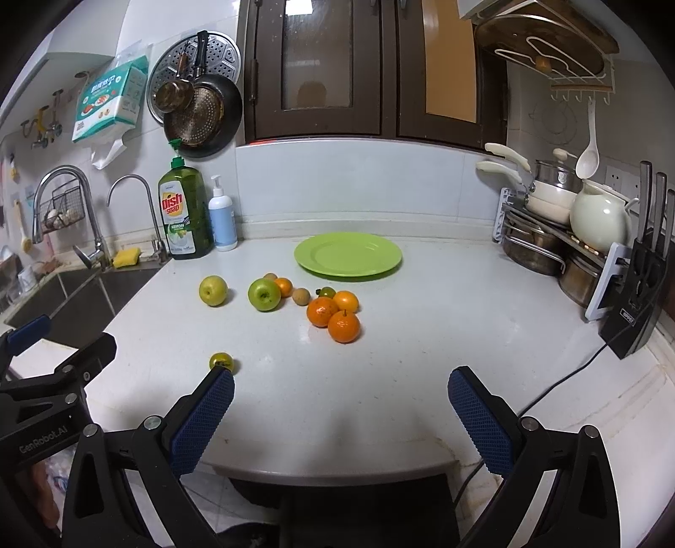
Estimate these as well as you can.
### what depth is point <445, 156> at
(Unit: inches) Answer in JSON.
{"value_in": 22.6}

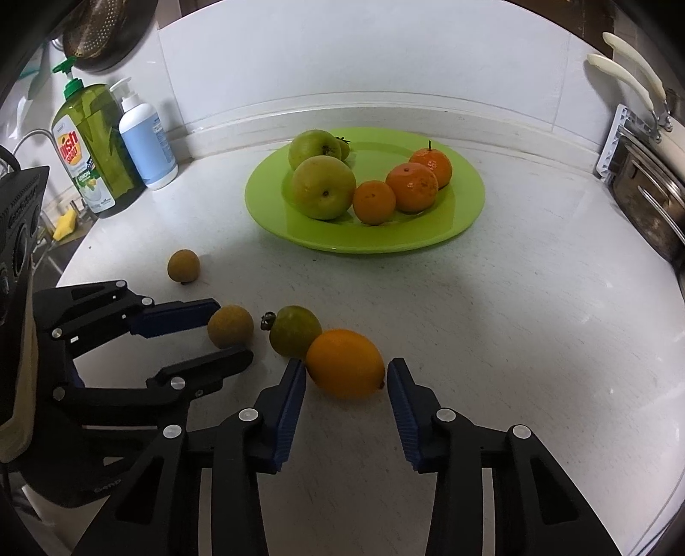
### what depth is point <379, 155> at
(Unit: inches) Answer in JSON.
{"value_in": 10.6}

